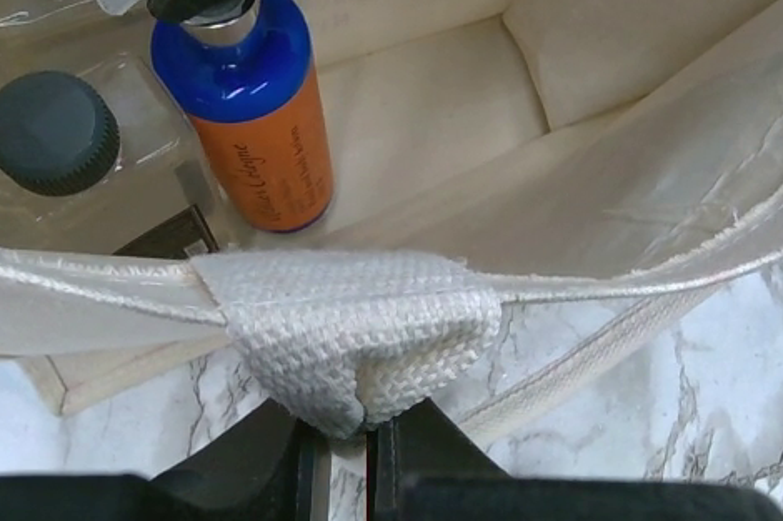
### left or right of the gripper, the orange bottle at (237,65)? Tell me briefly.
To reach the orange bottle at (237,65), the hand has to go left.

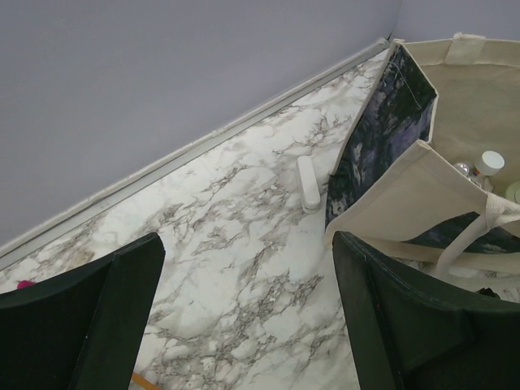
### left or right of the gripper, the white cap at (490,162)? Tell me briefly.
To reach the white cap at (490,162), the hand has to go right.

